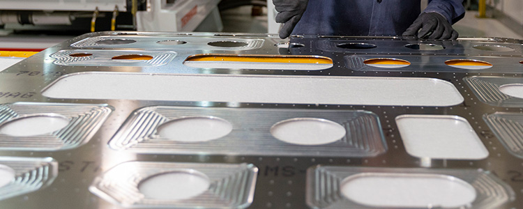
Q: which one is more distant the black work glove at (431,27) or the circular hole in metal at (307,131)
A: the black work glove
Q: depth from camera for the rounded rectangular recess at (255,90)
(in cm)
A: approx. 146.4 cm
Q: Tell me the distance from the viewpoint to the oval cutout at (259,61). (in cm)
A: approx. 167.5 cm
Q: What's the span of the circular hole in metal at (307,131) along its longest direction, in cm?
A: approx. 12.9 cm
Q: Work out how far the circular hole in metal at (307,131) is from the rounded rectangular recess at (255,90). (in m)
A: approx. 0.224 m
